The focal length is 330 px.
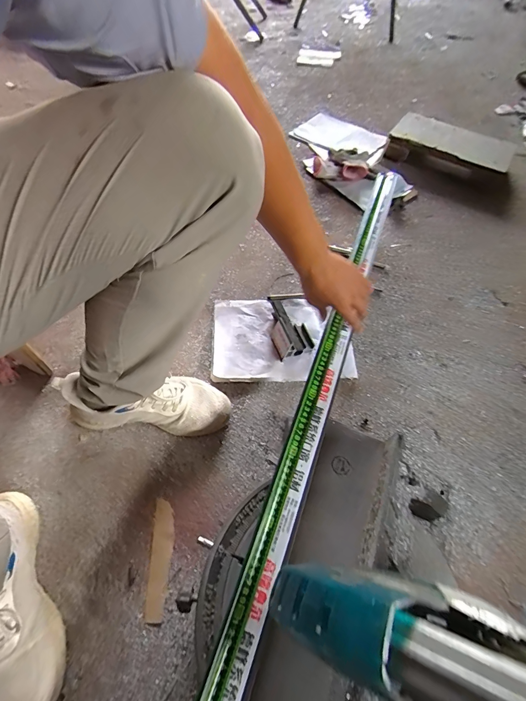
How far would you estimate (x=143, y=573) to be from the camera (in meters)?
0.492

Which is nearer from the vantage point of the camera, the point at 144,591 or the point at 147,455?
the point at 144,591

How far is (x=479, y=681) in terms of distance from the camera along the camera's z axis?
0.129 metres

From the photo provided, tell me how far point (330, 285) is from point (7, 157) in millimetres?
416

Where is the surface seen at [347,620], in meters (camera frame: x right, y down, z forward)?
(0.039, 0.125, 0.153)

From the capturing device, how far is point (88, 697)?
0.421 m

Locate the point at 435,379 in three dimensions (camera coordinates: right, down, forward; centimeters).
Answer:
(35.7, 6.1, 68.8)

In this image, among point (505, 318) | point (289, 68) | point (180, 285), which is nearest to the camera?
point (180, 285)

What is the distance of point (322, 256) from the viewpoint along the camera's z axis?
509 mm

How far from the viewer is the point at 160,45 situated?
248mm

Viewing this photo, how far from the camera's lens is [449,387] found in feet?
2.224

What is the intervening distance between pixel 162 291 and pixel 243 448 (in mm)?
366

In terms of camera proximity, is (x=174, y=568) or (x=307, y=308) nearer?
(x=174, y=568)

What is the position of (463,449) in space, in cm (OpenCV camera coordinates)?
(36.9, 18.2, 61.3)

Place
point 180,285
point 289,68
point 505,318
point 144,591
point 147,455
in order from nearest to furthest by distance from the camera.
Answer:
1. point 180,285
2. point 144,591
3. point 147,455
4. point 505,318
5. point 289,68

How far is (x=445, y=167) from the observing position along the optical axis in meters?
1.120

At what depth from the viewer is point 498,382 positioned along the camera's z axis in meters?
0.690

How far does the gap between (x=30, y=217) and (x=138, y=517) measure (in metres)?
0.457

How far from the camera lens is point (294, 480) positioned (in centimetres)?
46.8

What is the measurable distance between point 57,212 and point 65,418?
47.3 cm

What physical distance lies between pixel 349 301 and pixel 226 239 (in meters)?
0.306

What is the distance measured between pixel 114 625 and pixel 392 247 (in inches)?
38.75

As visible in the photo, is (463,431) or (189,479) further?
(463,431)
